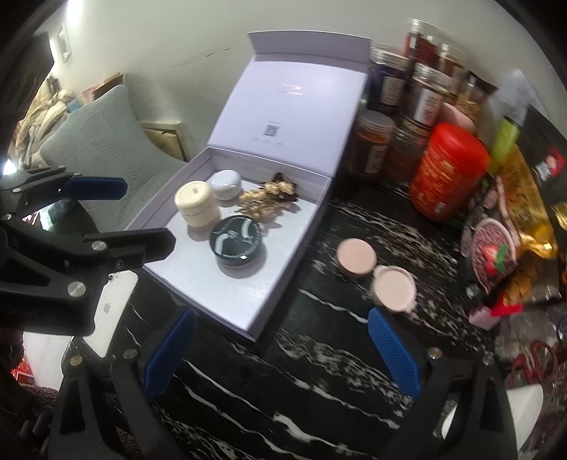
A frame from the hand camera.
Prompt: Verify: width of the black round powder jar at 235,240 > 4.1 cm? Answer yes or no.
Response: yes

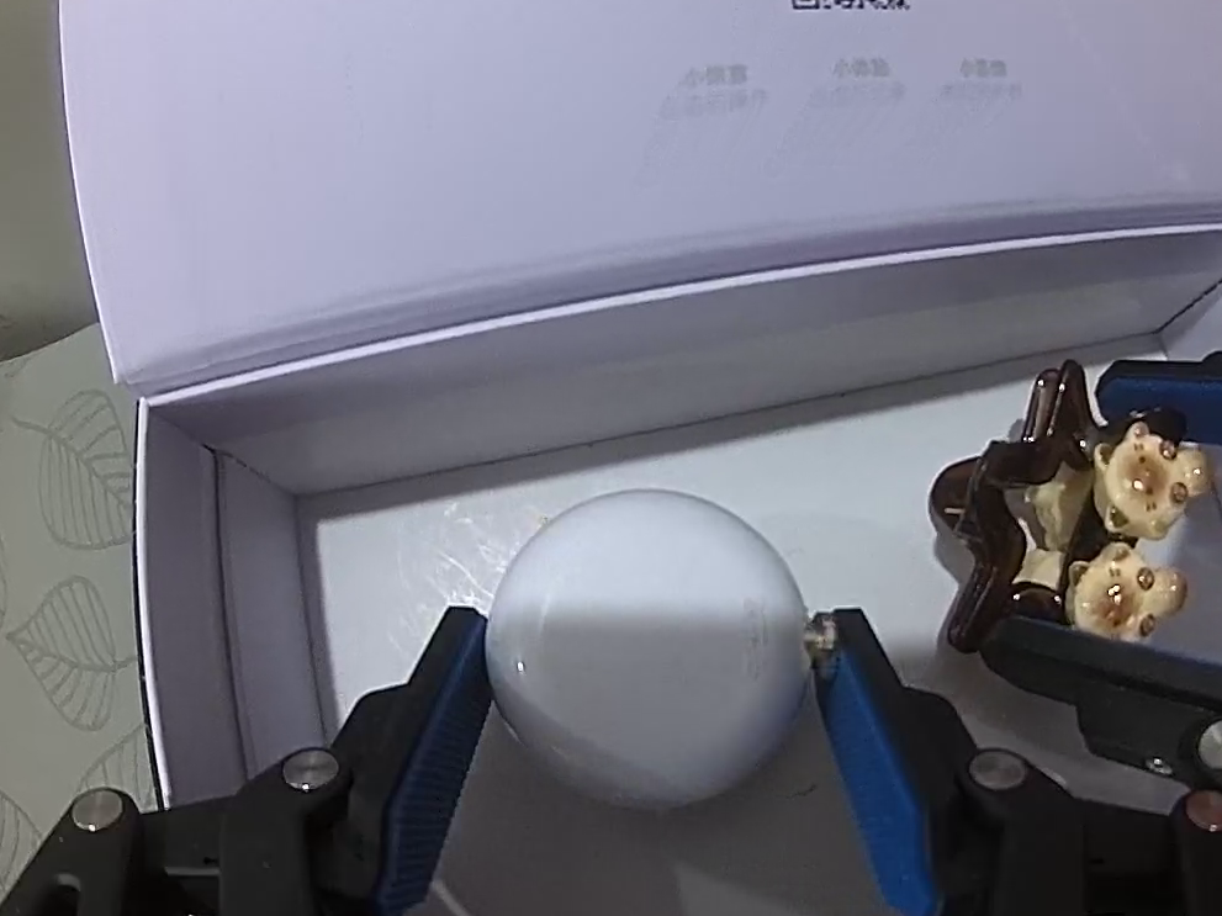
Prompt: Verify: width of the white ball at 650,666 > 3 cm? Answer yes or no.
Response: yes

